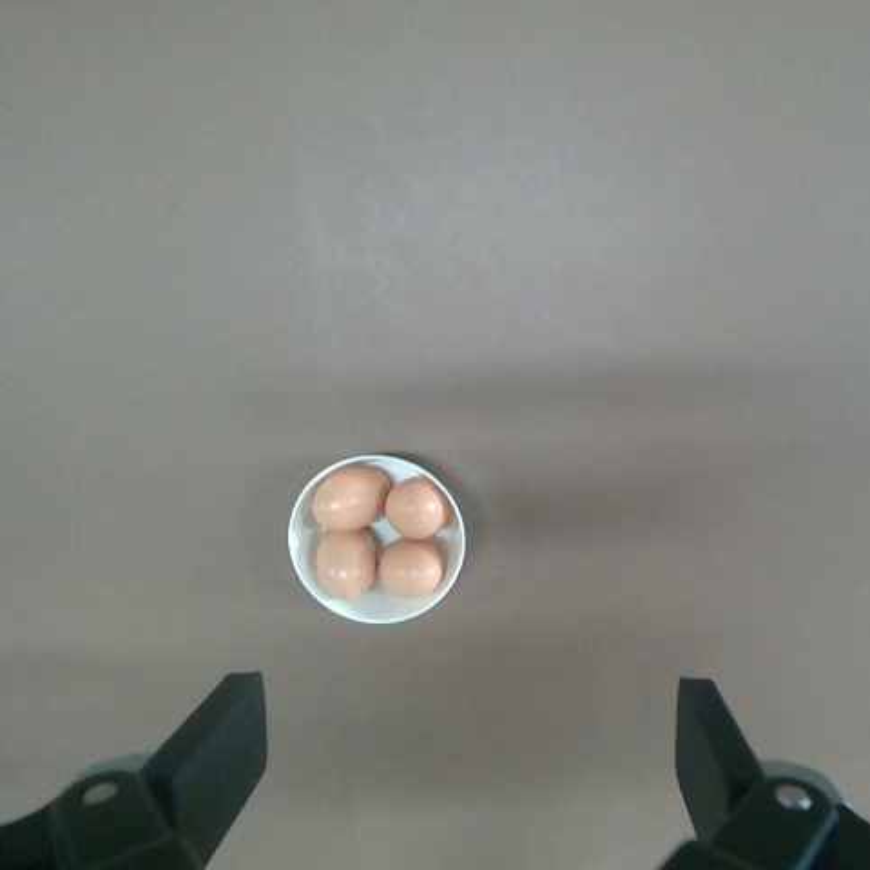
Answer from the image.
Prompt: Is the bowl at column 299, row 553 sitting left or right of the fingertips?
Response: Should be left.

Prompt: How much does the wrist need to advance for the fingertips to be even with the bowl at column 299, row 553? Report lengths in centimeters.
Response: 31.2 cm or so.

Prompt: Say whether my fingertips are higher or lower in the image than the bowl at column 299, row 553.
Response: The fingertips are lower in the image.

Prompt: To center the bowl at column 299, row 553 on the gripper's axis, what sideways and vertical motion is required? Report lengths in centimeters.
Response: You'd move 14.0 cm left and 5.6 cm down.

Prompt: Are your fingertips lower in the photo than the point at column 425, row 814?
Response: No.

